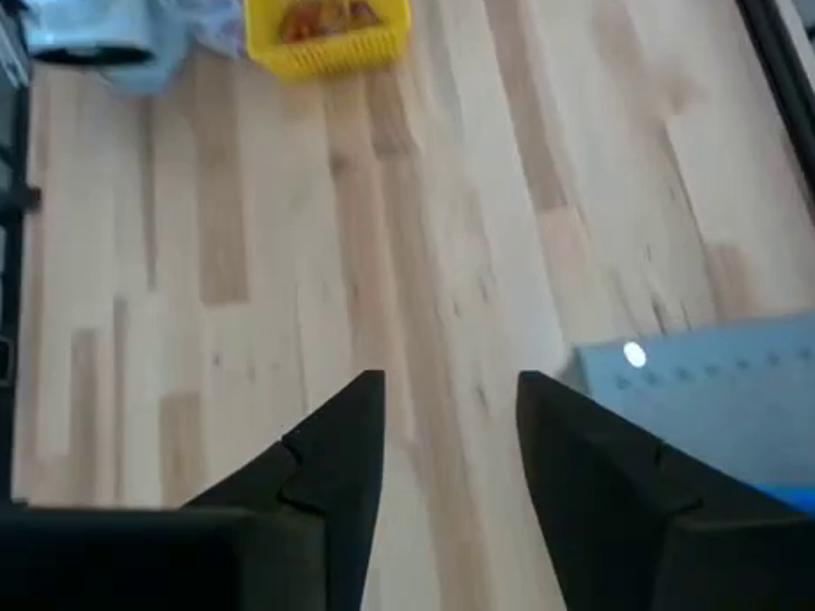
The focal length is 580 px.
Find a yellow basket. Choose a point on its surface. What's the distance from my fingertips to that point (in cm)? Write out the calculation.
Where the fingertips would meet: at (452, 393), depth: about 10.9 cm
Yellow basket: at (364, 46), depth: about 53.8 cm
Forward = object depth - fingertip depth = 53.8 - 10.9 = 42.9 cm
Right of the fingertips: about -4.1 cm
Down from the fingertips: about -25.1 cm
Distance = sqrt(forward^2 + right^2 + down^2) = sqrt(42.9^2 + (-4.1)^2 + (-25.1)^2) = 49.9 cm
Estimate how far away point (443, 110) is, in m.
0.55
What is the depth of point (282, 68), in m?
0.55
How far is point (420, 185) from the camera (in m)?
0.53
